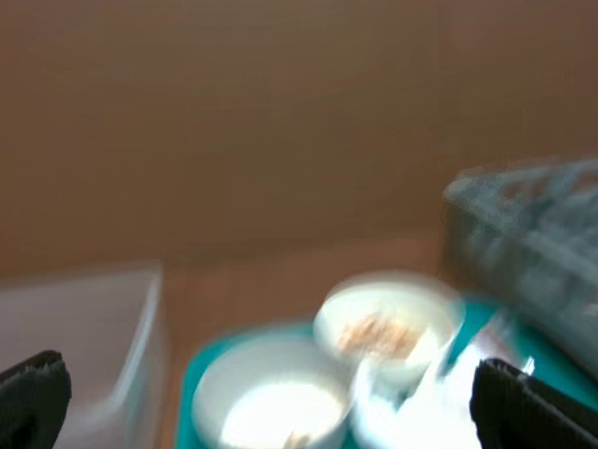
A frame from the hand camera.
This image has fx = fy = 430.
Compute the norm of the vector from point (414, 394) to point (41, 321).
A: 55.9 cm
B: 34.6 cm
B
Depth-wise, how much farther is point (391, 179) than point (41, 321)?
A: 25.4 cm
B: 47.5 cm
A
Estimate the distance from the camera to point (169, 224).
A: 93.3 cm
B: 140.5 cm
C: 41.2 cm
D: 62.0 cm
D
